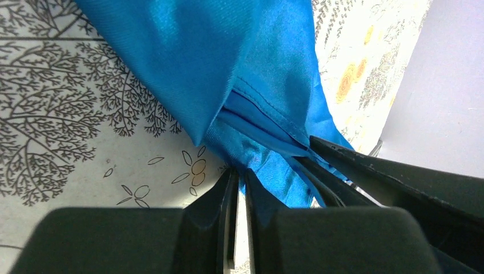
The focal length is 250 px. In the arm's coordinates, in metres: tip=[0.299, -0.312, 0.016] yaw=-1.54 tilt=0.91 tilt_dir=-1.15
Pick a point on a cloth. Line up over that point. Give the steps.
Cloth: pixel (219, 54)
Spot straight below the gripper: (239, 170)
Offset right in the image ≈ -0.027 m
Offset up in the image ≈ 0.076 m
Image right, in the arm's axes = (cos(yaw), sin(yaw)) = (cos(-1.54), sin(-1.54)) = (0.031, -1.000)
Image up, in the arm's axes = (-sin(yaw), cos(yaw)) = (1.000, 0.031)
Move = offset right × image right + offset up × image up = -0.027 × (0.031, -1.000) + 0.076 × (1.000, 0.031) = (0.075, 0.029) m
Goal = tip + move = (0.299, -0.312) + (0.075, 0.029) = (0.374, -0.283) m
Length of the move = √(0.075² + 0.029²) = 0.080 m
Lined up before the move (within 0.02 m)? 0.080 ≥ 0.02, so no
